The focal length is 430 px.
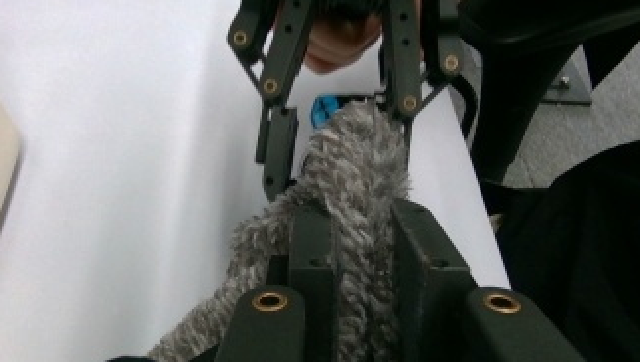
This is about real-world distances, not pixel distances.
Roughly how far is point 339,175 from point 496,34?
1.014 ft

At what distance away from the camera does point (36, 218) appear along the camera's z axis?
0.25 metres

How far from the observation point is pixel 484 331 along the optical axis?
0.207ft

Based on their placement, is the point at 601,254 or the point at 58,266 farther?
the point at 601,254

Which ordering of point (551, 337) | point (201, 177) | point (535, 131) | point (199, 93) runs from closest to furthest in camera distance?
point (551, 337) → point (201, 177) → point (199, 93) → point (535, 131)

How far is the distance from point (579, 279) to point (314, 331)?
0.32 meters

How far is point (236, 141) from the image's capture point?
29.9 centimetres

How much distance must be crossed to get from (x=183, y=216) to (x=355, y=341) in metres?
0.20

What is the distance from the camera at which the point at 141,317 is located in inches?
8.80

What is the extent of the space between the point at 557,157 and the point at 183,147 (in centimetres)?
117.9

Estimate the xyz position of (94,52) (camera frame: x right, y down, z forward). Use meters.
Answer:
(-0.177, -0.101, 0.341)

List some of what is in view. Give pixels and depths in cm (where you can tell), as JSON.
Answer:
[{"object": "grey fluffy cloth", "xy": [355, 171], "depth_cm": 9.8}, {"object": "car", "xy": [327, 111]}]

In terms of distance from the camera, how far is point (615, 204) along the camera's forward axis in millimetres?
359

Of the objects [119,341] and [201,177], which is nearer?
[119,341]

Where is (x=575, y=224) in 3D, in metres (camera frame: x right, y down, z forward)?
(0.226, 0.039, 0.376)

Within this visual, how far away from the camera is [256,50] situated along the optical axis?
17.5cm

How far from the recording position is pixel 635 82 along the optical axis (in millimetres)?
1414

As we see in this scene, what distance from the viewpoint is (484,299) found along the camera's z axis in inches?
2.78
